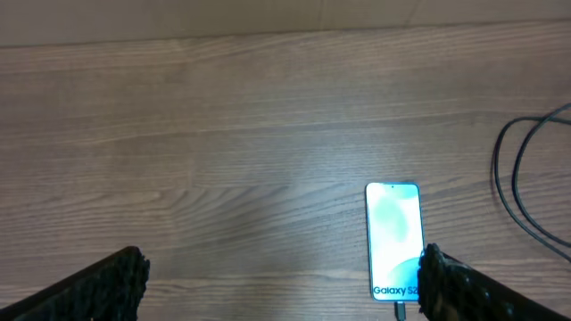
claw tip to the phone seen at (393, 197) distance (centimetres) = 35
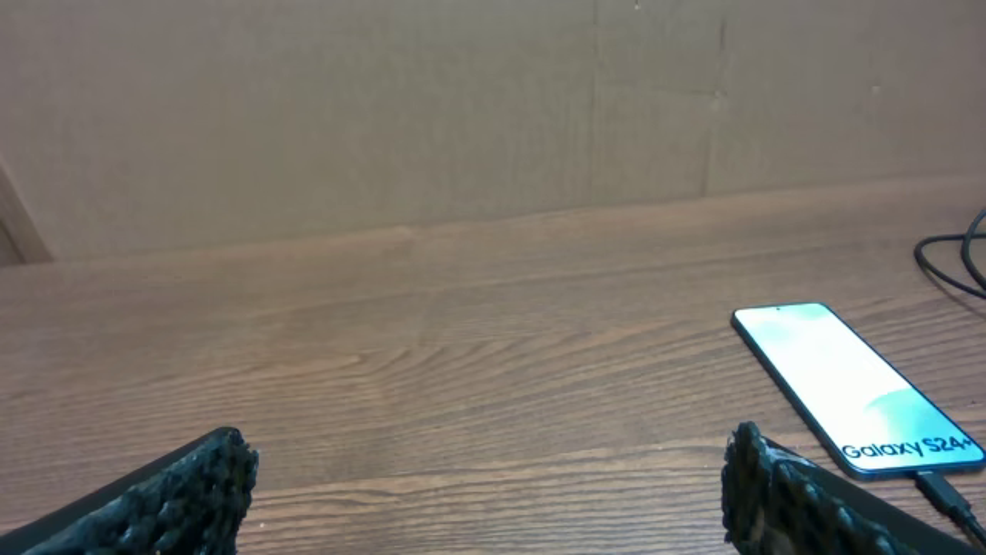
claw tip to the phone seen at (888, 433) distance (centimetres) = 30
